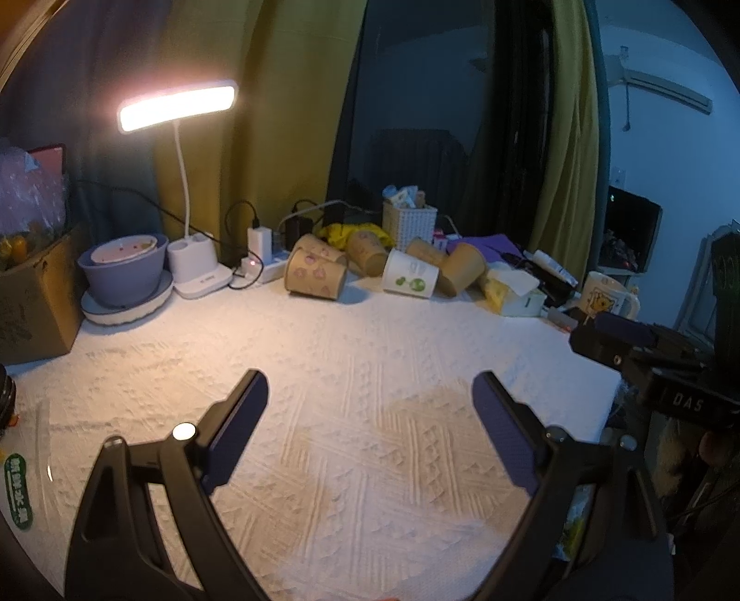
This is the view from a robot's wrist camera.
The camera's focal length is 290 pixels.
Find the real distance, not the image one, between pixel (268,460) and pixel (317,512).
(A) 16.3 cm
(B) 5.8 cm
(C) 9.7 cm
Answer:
B
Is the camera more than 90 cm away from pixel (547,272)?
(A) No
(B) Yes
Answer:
A
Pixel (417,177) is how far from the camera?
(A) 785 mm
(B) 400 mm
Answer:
A
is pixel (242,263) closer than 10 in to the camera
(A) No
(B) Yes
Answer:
A
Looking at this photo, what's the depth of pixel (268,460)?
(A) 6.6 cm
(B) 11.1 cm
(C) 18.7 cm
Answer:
C
